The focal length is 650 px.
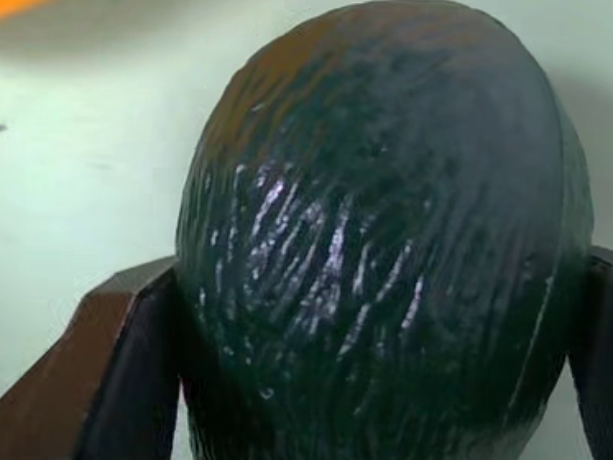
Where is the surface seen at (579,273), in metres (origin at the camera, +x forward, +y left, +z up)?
(0.080, -0.033, -0.005)

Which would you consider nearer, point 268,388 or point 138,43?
point 268,388

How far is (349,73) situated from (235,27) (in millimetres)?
54

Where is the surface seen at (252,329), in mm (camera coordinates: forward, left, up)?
(72, 6, -11)

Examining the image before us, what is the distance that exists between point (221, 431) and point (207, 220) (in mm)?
25

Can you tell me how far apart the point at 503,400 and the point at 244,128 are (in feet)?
0.142

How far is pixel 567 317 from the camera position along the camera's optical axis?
0.258 ft

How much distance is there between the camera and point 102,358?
0.067m

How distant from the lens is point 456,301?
0.068 meters

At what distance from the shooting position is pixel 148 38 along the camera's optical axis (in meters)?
0.125

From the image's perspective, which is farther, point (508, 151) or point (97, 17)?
point (97, 17)

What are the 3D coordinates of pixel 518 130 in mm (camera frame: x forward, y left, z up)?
(74, -24, 11)

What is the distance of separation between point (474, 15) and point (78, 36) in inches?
3.21

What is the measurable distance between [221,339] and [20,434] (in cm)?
2.3

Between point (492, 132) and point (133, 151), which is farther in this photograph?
point (133, 151)

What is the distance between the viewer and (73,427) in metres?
0.061

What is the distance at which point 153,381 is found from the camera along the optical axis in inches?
3.07

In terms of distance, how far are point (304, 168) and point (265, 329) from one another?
18 millimetres

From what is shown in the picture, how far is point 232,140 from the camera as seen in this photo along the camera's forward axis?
79 mm

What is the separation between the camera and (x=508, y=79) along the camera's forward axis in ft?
0.252

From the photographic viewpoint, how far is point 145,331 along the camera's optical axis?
75 millimetres
